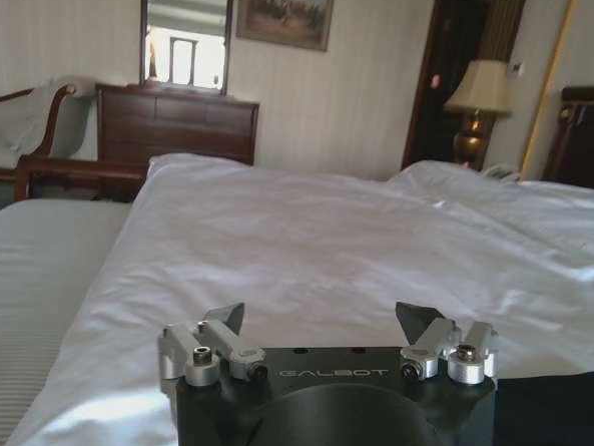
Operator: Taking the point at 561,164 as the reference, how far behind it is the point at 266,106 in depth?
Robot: Roughly 1.34 m.
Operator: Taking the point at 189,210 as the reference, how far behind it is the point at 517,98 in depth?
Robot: Roughly 1.62 m.
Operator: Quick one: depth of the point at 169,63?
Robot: Roughly 3.20 m.
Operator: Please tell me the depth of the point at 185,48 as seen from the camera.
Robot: Roughly 3.20 m.
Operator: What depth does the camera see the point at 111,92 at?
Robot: Roughly 2.79 m.
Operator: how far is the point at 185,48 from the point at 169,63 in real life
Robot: Roughly 0.18 m.
